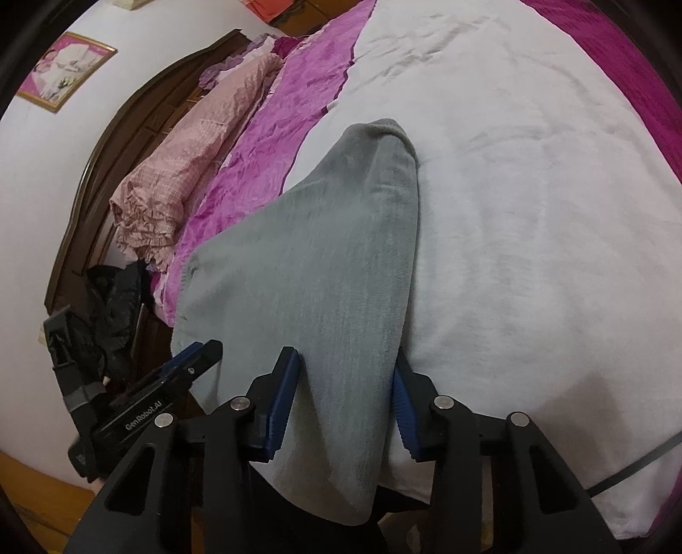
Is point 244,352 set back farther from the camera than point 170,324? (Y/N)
N.
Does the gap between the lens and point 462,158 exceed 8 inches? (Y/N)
N.
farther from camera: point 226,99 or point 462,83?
Point 226,99.
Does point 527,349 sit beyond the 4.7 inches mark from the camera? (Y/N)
N.
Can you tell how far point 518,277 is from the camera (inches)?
3 inches.
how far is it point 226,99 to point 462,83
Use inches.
31 inches.
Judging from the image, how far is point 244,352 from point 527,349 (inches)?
6 inches.
